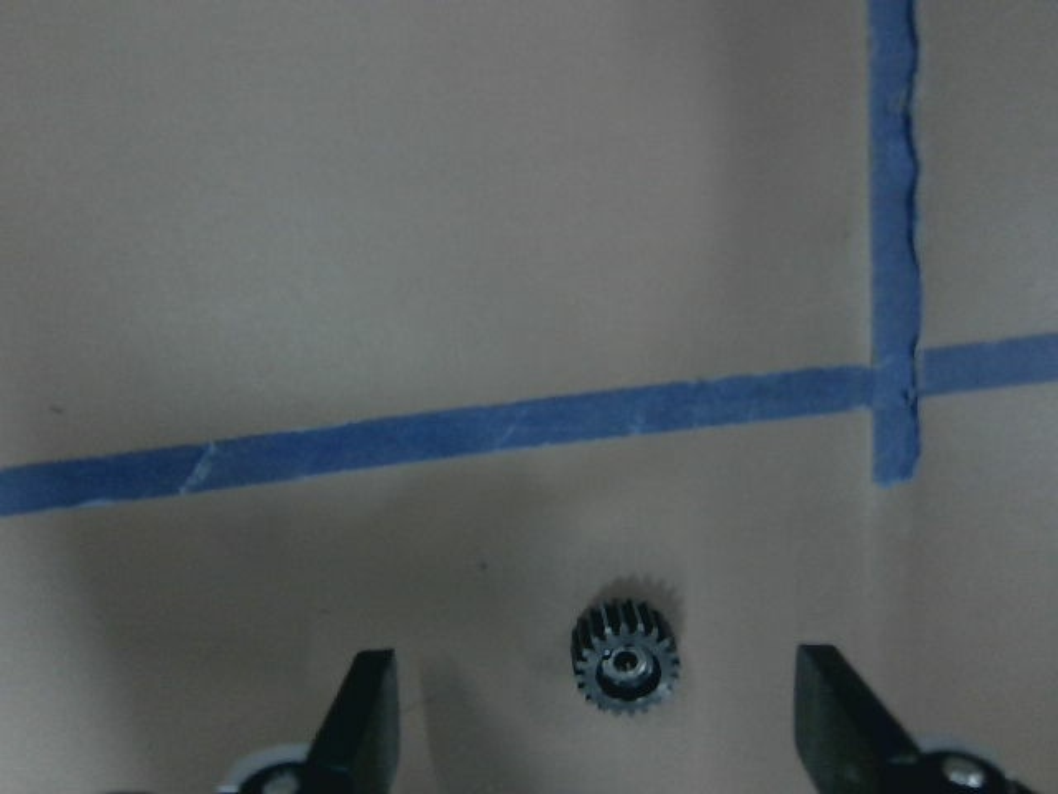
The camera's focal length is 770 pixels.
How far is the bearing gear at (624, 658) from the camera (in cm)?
16.6
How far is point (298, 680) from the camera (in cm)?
16.5
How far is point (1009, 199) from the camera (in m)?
0.146
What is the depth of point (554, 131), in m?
0.140
